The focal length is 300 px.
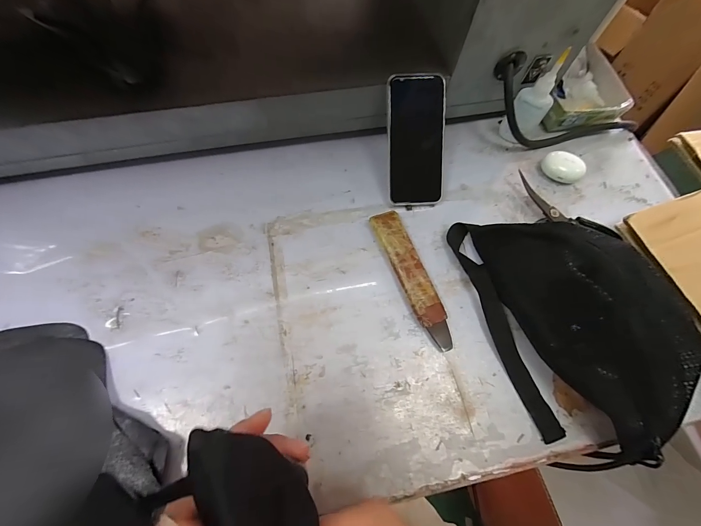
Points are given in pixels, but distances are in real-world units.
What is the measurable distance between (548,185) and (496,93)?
15.6cm

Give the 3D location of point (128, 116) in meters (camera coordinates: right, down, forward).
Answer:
(-0.266, -0.176, 0.361)

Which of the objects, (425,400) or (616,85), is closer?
(425,400)

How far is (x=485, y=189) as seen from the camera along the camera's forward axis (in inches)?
17.54

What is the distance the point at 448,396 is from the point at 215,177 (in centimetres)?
41.8

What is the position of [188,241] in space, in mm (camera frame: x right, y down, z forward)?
(-215, -29, 398)

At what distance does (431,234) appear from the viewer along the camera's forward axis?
1.361ft

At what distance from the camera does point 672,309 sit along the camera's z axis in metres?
0.280

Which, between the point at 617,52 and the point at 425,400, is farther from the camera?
the point at 617,52

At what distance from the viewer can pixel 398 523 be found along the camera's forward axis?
224 millimetres

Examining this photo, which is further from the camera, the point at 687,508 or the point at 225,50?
the point at 687,508

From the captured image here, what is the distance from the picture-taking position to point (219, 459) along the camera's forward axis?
0.163 meters

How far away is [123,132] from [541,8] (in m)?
0.522

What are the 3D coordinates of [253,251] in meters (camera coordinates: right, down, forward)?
(-0.127, -0.015, 0.396)

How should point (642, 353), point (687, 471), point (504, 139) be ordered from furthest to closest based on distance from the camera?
point (687, 471) → point (504, 139) → point (642, 353)

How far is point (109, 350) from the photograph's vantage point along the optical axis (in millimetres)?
344

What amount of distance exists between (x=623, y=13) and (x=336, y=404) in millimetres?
2071

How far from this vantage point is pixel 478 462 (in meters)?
0.311

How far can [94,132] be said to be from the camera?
1.193 ft

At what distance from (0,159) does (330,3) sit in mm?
488

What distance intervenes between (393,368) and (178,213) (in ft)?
1.142

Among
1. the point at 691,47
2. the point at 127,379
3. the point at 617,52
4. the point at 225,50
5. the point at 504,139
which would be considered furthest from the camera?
the point at 617,52

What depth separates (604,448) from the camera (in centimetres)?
31.6
